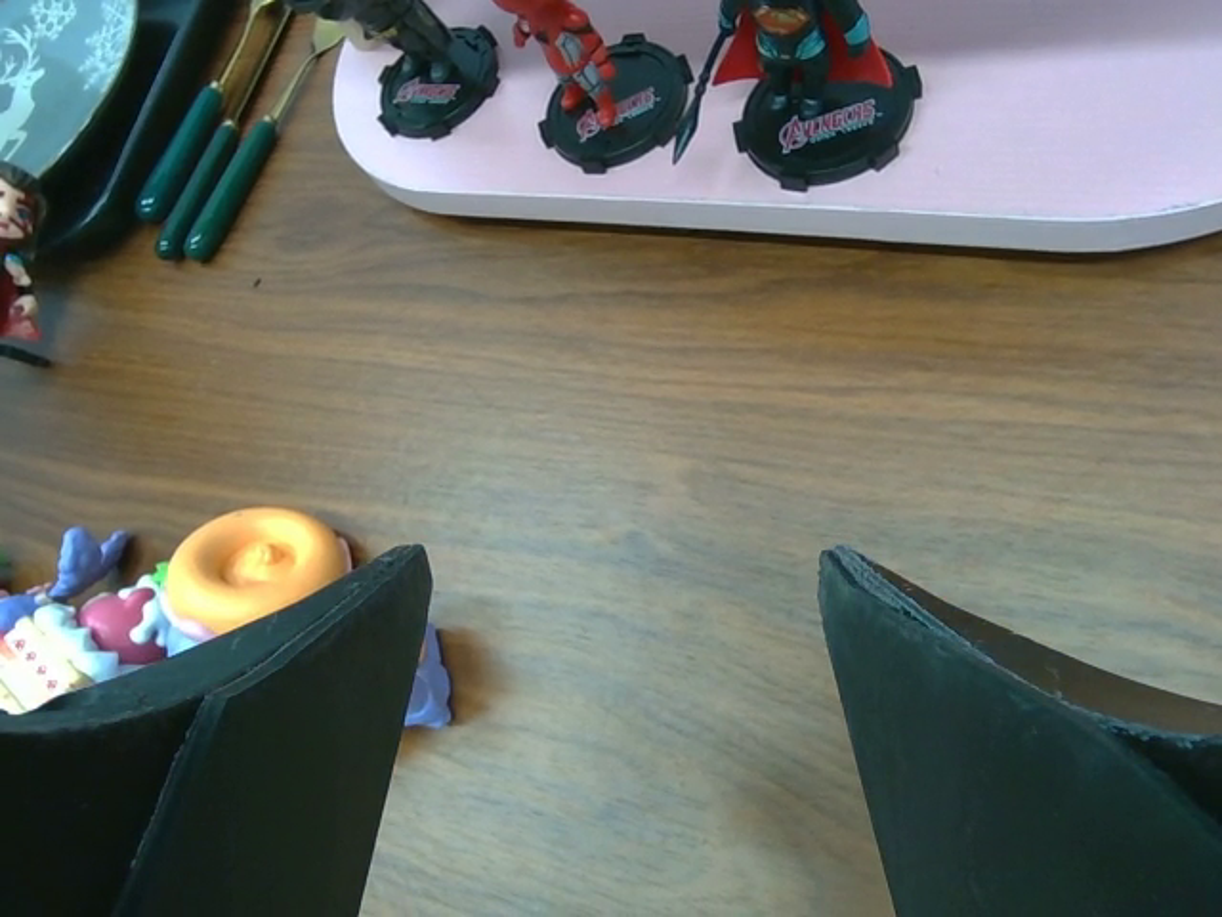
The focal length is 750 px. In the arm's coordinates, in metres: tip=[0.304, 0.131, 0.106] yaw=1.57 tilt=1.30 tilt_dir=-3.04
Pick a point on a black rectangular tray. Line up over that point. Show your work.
Black rectangular tray: at (90, 186)
Spot straight below the gripper: (724, 642)
Offset right in the picture ≈ -0.347 m
Offset up in the picture ≈ 0.273 m
Picture right, in the arm's axes = (cos(yaw), sin(yaw)) = (cos(1.57), sin(1.57)) = (0.001, 1.000)
Picture up, in the arm's axes = (-sin(yaw), cos(yaw)) = (-1.000, 0.001)
Move = offset right × picture right + offset up × picture up = -0.347 × (0.001, 1.000) + 0.273 × (-1.000, 0.001) = (-0.273, -0.347) m
Goal = tip + move = (0.304, 0.131) + (-0.273, -0.347) = (0.031, -0.216) m
Length of the move = √((-0.273)² + (-0.347)²) = 0.442 m
Lined up before the move (within 0.02 m)? 0.442 ≥ 0.02, so no
